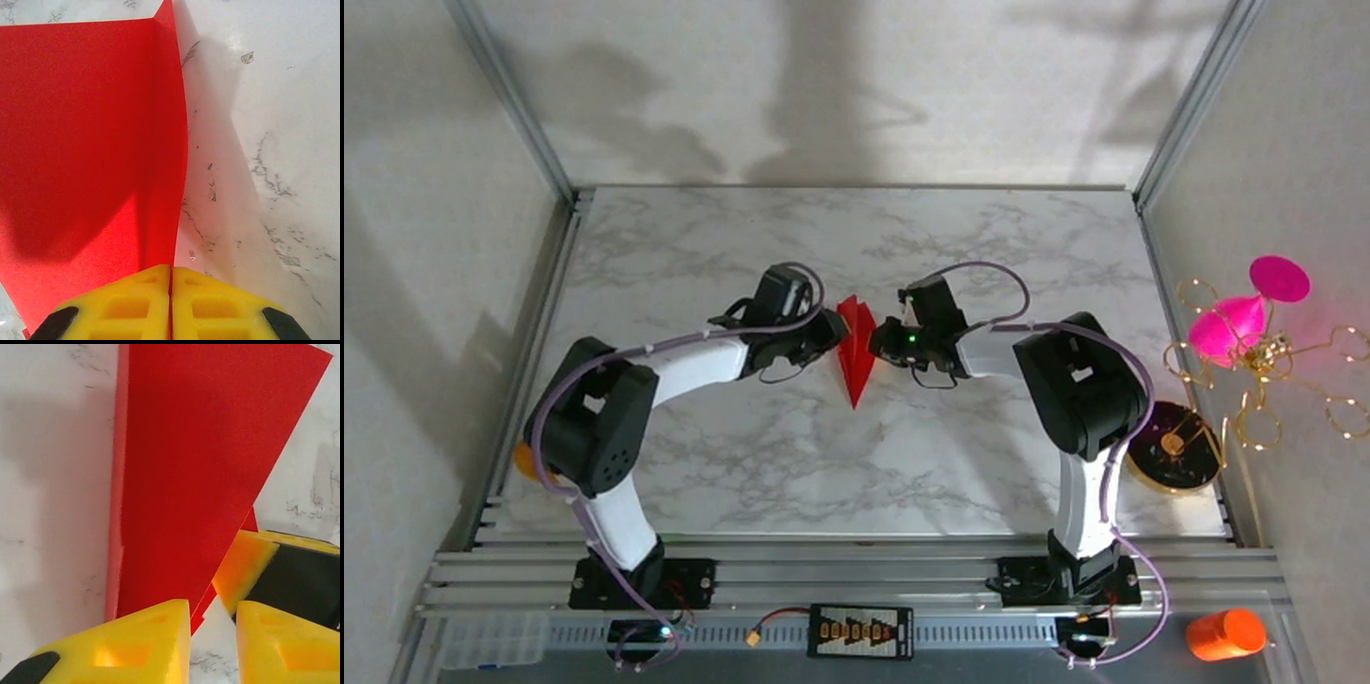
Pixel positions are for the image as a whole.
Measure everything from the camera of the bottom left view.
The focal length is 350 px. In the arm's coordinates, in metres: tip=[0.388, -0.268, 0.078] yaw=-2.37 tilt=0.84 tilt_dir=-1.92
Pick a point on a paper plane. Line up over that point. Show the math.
Paper plane: at (195, 440)
Going straight down, the gripper lands at: (125, 573)
Error right in the image ≈ 0.017 m
Error up in the image ≈ 0.048 m
Image right, in the arm's axes = (cos(yaw), sin(yaw)) = (cos(-2.37), sin(-2.37)) = (-0.717, -0.697)
Image up, in the arm's axes = (-sin(yaw), cos(yaw)) = (0.697, -0.717)
Move = error right × image right + error up × image up = 0.017 × (-0.717, -0.697) + 0.048 × (0.697, -0.717) = (0.021, -0.046) m
Target = tip + move = (0.388, -0.268) + (0.021, -0.046) = (0.409, -0.314) m
Length of the move = √(0.021² + (-0.046)²) = 0.051 m
Lined up to begin with (within 0.02 m)? 0.051 ≥ 0.02, so no
